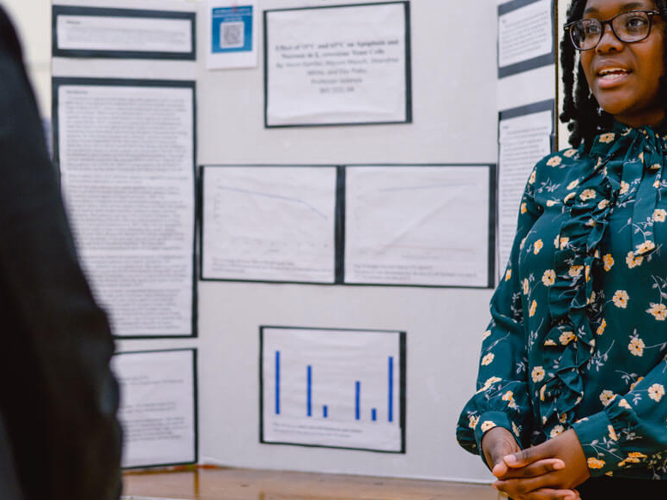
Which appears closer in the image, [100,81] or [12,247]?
[12,247]

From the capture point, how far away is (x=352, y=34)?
92.5 inches

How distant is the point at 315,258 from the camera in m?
2.38

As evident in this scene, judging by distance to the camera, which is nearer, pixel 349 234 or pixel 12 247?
pixel 12 247

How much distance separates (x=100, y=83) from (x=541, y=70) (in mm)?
1114

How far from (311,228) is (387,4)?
609mm

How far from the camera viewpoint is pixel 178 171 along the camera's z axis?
239 centimetres

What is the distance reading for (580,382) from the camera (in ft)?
4.53

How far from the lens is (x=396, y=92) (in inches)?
91.7

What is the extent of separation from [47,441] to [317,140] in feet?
5.78

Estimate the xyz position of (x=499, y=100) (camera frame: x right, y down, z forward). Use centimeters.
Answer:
(40, -37, 225)

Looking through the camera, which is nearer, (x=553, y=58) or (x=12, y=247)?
(x=12, y=247)

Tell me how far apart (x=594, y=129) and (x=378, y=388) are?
100 cm

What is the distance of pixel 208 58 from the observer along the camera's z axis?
2.39 m

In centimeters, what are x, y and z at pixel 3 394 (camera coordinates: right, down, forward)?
(-25, 11, 67)

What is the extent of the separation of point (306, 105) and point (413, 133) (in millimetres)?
288

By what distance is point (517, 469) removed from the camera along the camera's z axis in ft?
4.44

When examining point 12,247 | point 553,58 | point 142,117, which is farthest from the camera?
point 142,117

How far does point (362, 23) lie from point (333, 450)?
1114mm

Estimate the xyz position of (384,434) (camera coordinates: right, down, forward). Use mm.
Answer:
(128, 474, 2354)

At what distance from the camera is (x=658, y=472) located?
132 centimetres

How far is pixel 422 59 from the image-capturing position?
231 centimetres

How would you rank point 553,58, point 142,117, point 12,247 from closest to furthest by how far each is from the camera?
point 12,247 < point 553,58 < point 142,117
